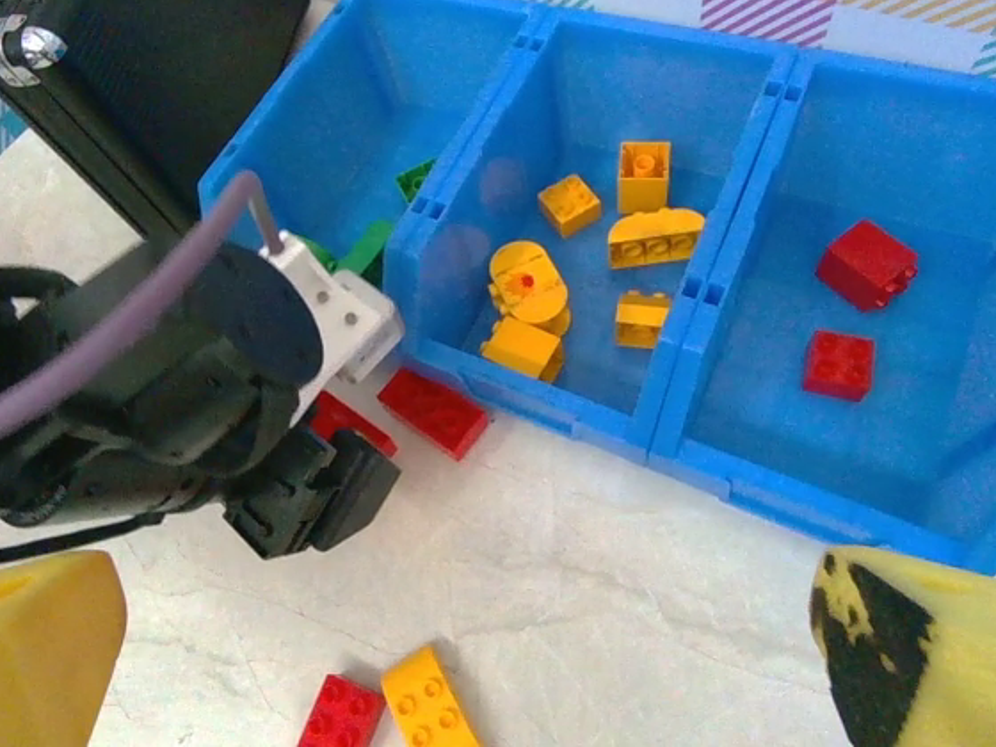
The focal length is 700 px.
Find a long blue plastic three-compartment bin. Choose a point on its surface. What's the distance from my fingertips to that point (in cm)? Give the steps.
Where the fingertips would meet: pixel (465, 586), depth: about 9.3 cm
Long blue plastic three-compartment bin: pixel (596, 406), depth: about 37.5 cm
Forward = object depth - fingertip depth = 37.5 - 9.3 = 28.2 cm
Right of the fingertips: about 7.5 cm
Down from the fingertips: about 1.0 cm
Distance = sqrt(forward^2 + right^2 + down^2) = sqrt(28.2^2 + 7.5^2 + 1.0^2) = 29.2 cm
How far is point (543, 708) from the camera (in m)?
0.361
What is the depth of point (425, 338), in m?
0.415
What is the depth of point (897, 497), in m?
0.372
